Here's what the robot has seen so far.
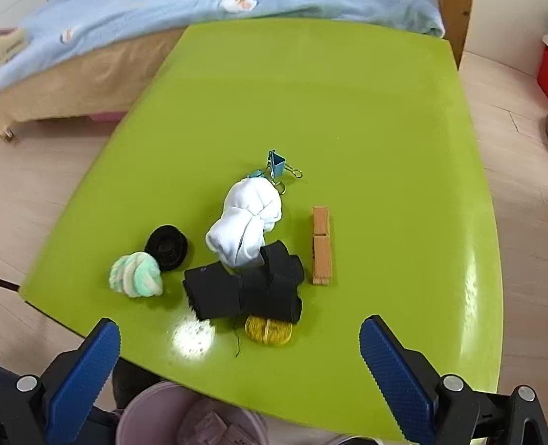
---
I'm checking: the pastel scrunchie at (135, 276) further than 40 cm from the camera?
no
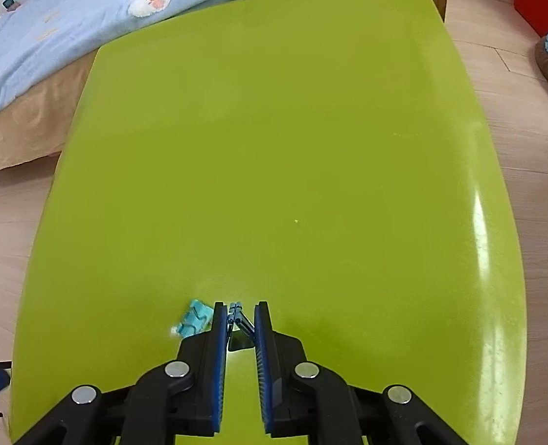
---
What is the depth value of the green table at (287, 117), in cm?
roughly 23.2 cm
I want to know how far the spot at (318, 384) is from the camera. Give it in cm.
roughly 7.2 cm
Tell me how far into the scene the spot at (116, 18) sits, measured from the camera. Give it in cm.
roughly 36.3 cm
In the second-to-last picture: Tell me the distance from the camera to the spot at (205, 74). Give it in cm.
roughly 38.3 cm
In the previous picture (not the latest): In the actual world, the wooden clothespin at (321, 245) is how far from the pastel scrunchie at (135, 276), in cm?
roughly 13.3 cm
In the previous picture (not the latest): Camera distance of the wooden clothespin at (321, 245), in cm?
roughly 21.5 cm
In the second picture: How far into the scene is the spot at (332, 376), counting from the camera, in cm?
roughly 7.6 cm
